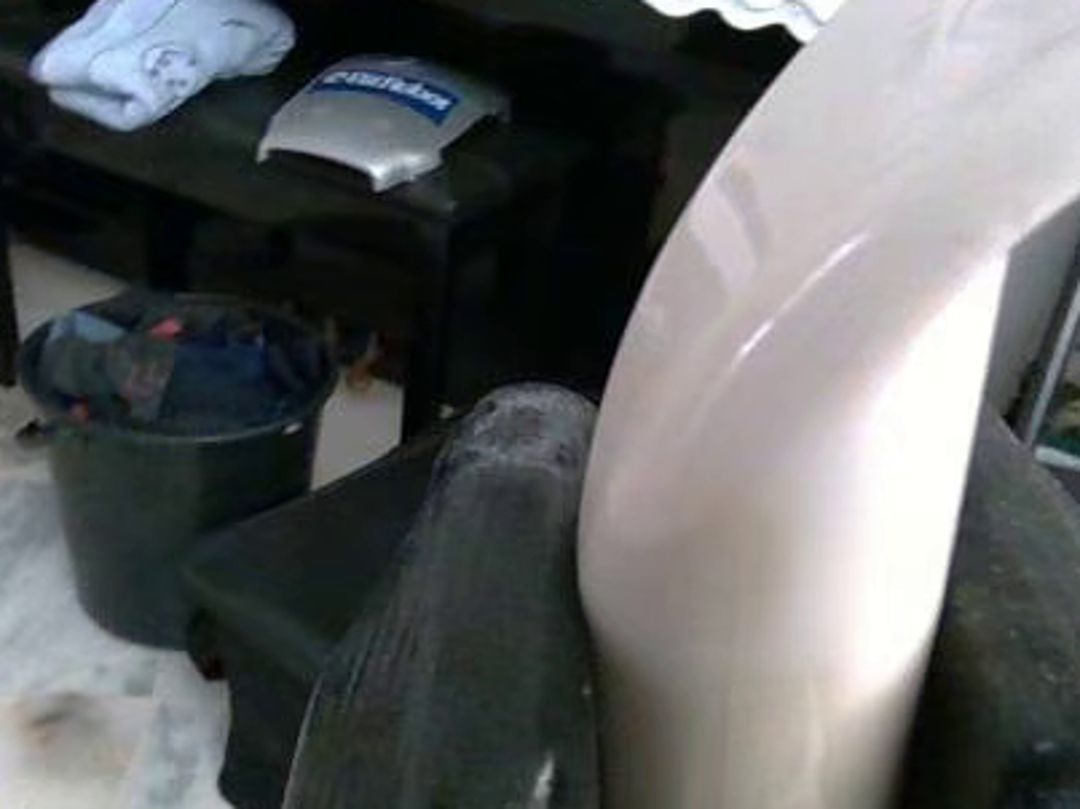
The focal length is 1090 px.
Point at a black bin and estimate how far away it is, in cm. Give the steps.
Pixel: (140, 488)
Opposite edges: (60, 496), (318, 426)
Apparent size = sqrt((318 - 60)^2 + (496 - 426)^2) = 267 px
Actual size: about 23.5 cm
Depth = focal length * actual size / apparent size = 1090 * 23.5 / 267 = 95.9 cm
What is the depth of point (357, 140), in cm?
94.8
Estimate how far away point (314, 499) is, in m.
0.88
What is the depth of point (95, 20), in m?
1.04
